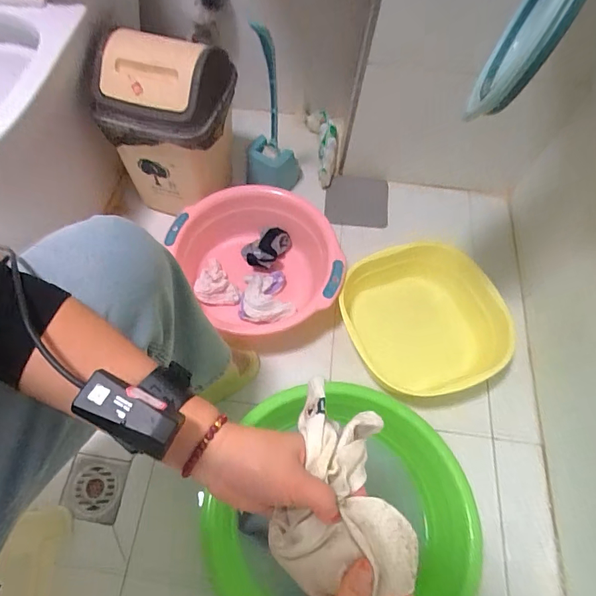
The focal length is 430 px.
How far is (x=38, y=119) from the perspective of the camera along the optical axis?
2.613 ft

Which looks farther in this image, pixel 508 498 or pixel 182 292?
pixel 508 498

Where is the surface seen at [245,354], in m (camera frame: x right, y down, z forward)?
(-0.104, 0.109, 0.821)

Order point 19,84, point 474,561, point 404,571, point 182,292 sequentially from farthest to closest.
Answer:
point 19,84 → point 474,561 → point 182,292 → point 404,571

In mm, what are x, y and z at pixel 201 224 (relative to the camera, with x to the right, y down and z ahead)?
(-212, -159, 913)

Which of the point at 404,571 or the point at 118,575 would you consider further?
the point at 118,575

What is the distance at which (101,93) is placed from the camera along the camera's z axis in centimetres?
72.8

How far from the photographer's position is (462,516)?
24.69 inches

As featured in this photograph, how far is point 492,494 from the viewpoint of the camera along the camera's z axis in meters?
0.786

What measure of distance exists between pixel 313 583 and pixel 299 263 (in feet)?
2.367

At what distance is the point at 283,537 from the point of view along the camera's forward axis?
315mm

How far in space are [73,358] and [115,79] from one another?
0.615 m

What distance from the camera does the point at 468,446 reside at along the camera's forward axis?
0.812 metres

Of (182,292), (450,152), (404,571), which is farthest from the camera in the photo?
(450,152)

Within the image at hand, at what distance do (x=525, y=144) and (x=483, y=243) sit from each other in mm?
231

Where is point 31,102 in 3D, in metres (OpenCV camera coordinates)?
(-0.517, -0.378, 0.791)

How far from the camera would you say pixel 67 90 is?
77.1 cm

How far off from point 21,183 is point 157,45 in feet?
1.463

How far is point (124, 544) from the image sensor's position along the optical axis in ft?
2.254

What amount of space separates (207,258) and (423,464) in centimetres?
59.8

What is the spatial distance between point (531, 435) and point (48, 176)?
3.637ft

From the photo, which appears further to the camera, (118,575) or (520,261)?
(520,261)

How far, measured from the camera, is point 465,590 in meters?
0.590
